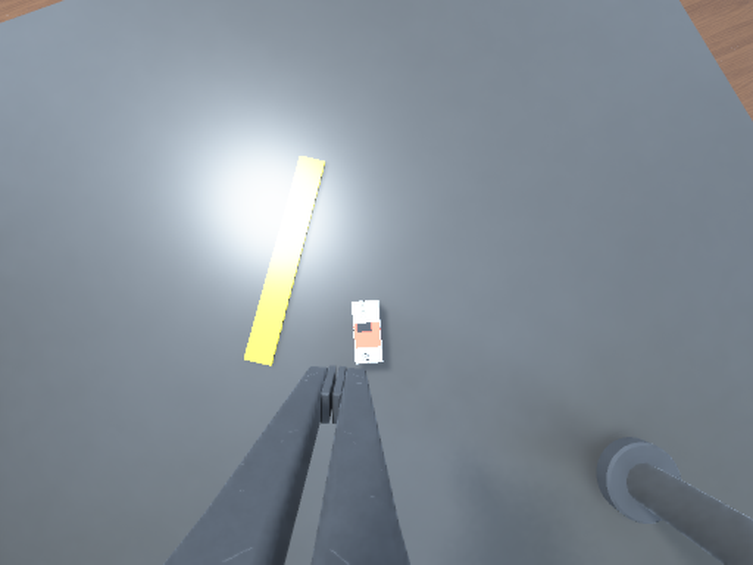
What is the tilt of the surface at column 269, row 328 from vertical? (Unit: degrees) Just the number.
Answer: 90
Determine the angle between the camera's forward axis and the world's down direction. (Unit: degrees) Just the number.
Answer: 7
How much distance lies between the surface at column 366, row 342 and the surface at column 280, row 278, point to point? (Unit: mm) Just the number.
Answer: 138
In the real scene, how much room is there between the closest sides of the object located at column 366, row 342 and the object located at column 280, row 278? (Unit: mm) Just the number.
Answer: 80
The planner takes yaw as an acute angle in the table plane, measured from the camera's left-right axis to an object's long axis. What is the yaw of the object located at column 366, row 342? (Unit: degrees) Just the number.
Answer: 86
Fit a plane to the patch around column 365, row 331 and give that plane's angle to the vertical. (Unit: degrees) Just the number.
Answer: 90
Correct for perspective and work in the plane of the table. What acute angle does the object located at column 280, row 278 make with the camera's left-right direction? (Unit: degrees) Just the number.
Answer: 77
